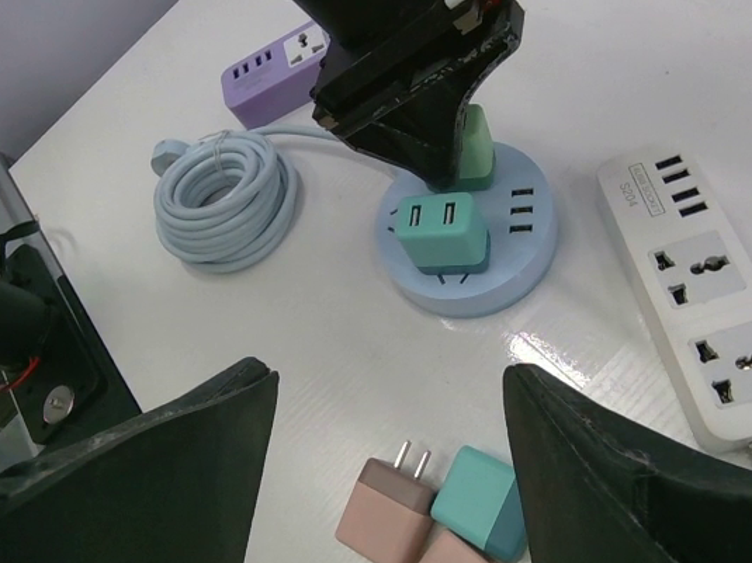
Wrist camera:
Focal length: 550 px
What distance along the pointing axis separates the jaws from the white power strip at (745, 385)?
roughly 4.5 centimeters
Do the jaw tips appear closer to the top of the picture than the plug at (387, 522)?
yes
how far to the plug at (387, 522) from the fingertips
roughly 15.4 centimeters
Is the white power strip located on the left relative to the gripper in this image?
no
